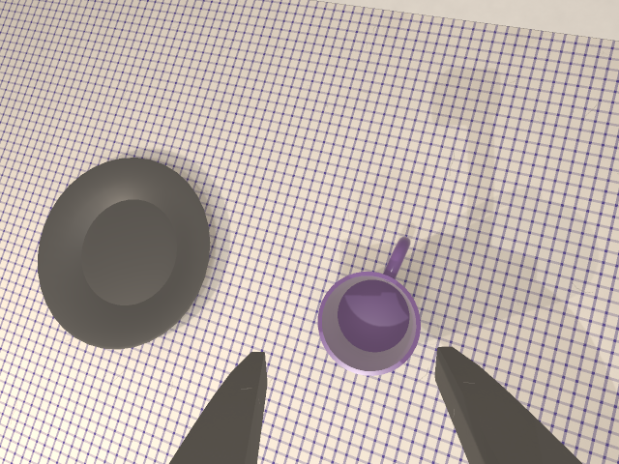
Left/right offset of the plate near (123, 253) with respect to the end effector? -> 0.217 meters left
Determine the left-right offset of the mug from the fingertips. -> 0.040 meters right
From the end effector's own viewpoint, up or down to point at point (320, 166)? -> up
